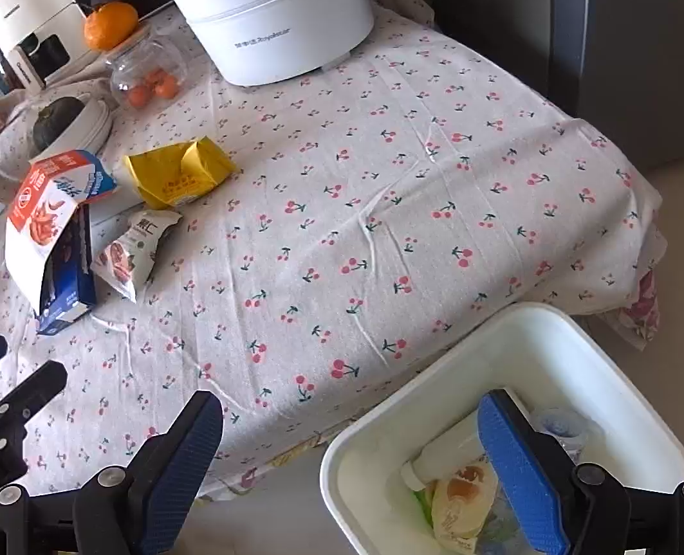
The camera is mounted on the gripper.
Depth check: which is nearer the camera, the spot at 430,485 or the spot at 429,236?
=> the spot at 429,236
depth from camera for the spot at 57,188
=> around 12.6 inches
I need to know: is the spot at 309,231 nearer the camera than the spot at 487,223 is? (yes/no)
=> no
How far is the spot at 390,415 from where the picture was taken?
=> around 10.8 inches
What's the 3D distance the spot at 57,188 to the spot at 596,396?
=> around 20.9 inches
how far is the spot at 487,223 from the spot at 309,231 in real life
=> around 5.2 inches
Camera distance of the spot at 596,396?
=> around 10.3 inches
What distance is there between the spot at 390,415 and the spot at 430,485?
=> around 9.1 inches
